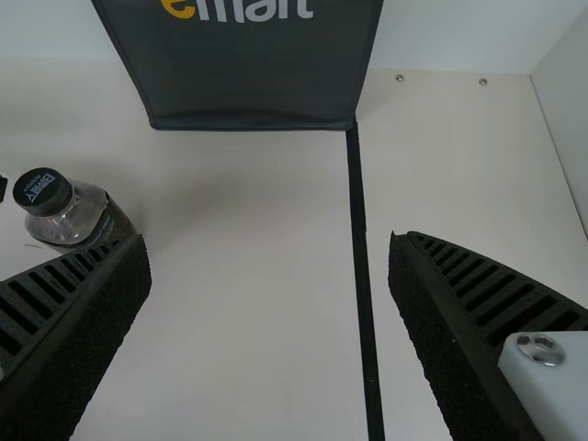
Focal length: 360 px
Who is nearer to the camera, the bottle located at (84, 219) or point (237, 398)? the bottle located at (84, 219)
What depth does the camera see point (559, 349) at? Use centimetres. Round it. around 6 cm
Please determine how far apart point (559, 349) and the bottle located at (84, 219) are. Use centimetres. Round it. around 35 cm
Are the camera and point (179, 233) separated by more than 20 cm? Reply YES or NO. YES
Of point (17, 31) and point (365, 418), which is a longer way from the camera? point (17, 31)
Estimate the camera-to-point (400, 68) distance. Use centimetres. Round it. around 60 cm
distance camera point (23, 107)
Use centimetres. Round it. around 53 cm
